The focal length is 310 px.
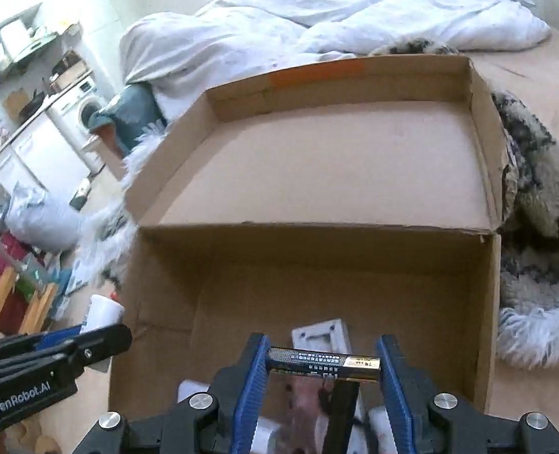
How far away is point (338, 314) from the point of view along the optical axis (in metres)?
0.261

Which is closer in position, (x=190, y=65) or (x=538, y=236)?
(x=538, y=236)

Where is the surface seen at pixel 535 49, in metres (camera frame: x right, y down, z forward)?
(0.798, -0.636, 0.648)

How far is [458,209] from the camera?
159mm

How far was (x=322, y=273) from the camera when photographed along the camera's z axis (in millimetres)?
282

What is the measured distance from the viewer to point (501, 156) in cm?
14.4

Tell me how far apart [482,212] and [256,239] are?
15.7 centimetres

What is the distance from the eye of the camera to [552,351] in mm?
158

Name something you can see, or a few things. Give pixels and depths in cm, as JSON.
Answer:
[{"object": "battery", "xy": [324, 363], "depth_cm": 10.0}, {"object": "box", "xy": [490, 317], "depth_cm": 13.1}]

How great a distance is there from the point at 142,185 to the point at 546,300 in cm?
37.2

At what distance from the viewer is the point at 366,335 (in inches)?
9.58

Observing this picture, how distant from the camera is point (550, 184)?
7.15 inches

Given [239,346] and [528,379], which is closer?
[528,379]

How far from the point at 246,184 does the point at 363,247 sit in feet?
0.333

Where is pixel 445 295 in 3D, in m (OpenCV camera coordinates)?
(0.136, 0.055, 0.228)

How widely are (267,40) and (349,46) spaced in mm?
331

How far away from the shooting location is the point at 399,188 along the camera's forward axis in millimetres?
186

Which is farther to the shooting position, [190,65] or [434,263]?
[190,65]
